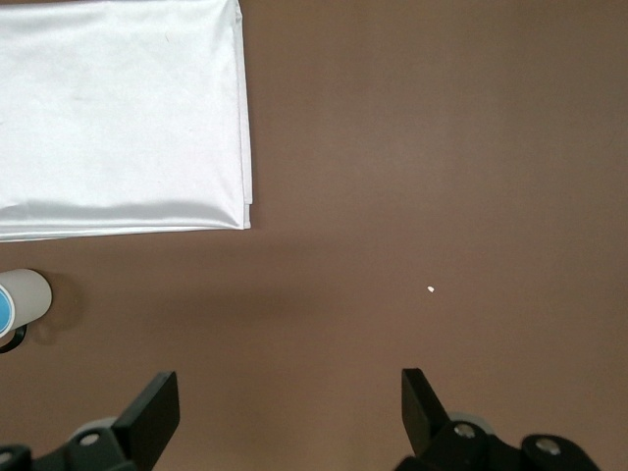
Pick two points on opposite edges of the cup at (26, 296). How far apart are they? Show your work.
Real span ≈ 8.8 cm
Endpoints: (26, 269), (26, 324)
Span in pixels = 324 − 269 = 55 px
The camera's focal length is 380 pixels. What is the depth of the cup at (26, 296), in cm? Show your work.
Distance = focal length × real span / span in pixels = 380 × 8.8 / 55 = 60.8 cm
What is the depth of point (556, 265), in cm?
58.9
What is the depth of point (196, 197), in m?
0.585
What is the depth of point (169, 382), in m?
0.141
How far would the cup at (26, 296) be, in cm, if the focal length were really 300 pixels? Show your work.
Distance = focal length × real span / span in pixels = 300 × 8.8 / 55 = 48.0 cm
